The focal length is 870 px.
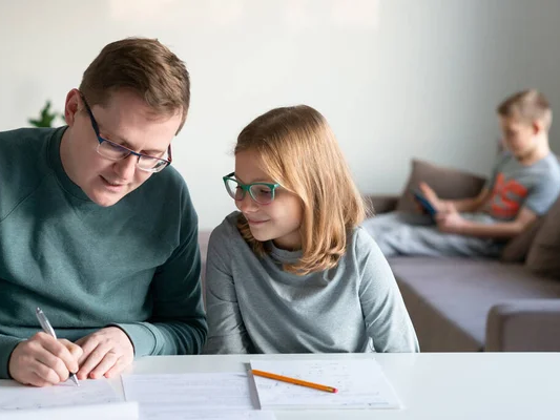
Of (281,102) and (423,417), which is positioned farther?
(281,102)

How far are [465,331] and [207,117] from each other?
246 cm

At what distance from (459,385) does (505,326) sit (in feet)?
3.48

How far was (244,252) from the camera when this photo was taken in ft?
5.88

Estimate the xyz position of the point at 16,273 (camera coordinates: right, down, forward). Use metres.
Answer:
(-0.48, 0.11, 1.57)

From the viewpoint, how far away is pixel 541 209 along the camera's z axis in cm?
364

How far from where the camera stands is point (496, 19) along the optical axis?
488 centimetres

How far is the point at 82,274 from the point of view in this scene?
1.63 m

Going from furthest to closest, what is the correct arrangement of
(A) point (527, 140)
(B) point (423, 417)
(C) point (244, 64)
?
1. (C) point (244, 64)
2. (A) point (527, 140)
3. (B) point (423, 417)

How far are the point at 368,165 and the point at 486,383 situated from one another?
362cm

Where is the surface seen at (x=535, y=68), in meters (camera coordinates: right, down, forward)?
(1.44, -0.80, 4.92)

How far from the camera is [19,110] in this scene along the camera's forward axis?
15.4 feet

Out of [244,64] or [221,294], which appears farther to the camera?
[244,64]

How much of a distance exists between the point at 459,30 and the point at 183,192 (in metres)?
3.52

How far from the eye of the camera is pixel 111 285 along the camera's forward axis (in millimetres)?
1662

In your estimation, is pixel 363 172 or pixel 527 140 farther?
pixel 363 172

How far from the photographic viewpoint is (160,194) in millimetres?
1706

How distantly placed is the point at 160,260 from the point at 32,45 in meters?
3.32

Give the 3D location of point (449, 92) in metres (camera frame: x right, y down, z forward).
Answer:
(0.96, -0.67, 4.97)

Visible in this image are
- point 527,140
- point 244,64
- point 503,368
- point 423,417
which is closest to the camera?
point 423,417

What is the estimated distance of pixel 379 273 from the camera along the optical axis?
1.72m

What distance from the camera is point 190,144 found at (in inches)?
192

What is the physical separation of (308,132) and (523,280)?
1.91 m
